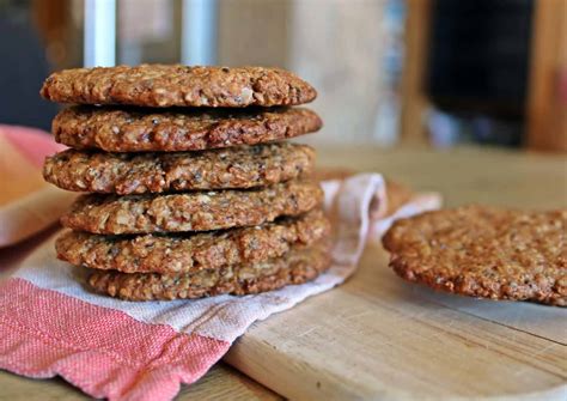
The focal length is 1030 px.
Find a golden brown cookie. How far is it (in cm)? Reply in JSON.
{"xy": [177, 86], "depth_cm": 32.4}
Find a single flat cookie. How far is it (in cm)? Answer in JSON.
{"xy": [191, 245], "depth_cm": 34.2}
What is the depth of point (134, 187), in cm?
33.5
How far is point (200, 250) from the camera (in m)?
0.34
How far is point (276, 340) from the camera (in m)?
0.32
